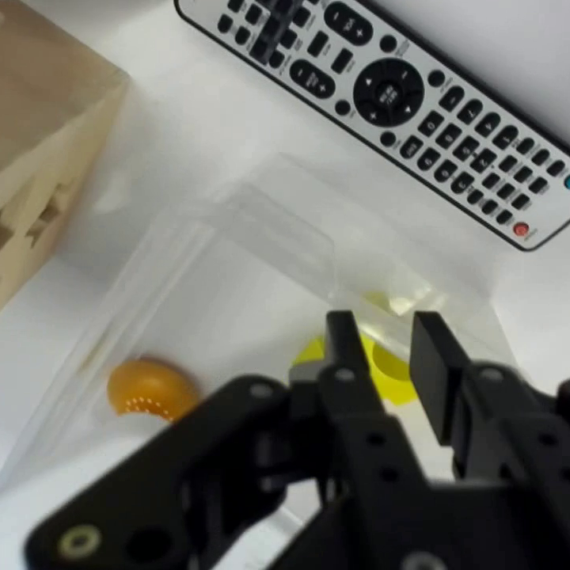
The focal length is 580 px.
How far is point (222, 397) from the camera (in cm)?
11.8
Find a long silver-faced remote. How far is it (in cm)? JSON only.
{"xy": [410, 131], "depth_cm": 25.9}
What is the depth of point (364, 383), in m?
0.12
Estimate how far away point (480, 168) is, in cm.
26.4
